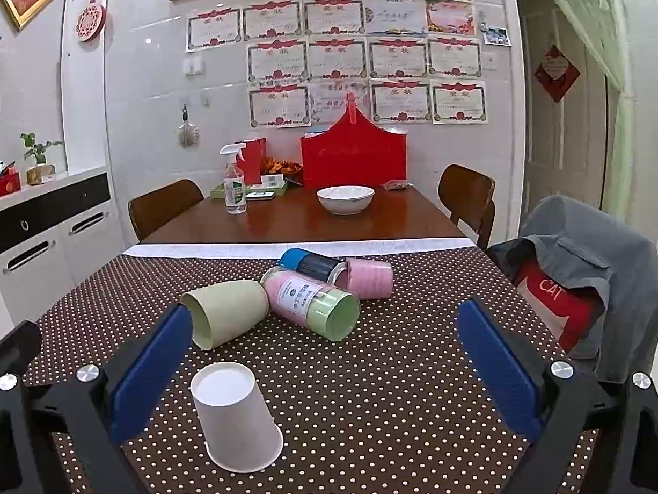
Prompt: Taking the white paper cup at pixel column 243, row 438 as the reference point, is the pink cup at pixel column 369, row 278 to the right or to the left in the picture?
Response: Right

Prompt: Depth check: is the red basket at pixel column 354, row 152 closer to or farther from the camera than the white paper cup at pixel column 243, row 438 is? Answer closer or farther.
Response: Farther

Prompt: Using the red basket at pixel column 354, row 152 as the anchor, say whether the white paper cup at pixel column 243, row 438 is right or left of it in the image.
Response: Left

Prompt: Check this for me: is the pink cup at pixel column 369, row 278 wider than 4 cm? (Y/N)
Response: Y

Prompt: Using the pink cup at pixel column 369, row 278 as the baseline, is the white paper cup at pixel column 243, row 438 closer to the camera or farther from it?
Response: Closer

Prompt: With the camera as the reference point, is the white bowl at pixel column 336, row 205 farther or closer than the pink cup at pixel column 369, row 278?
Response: Farther

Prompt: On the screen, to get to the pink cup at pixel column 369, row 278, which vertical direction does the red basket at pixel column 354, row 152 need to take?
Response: Down

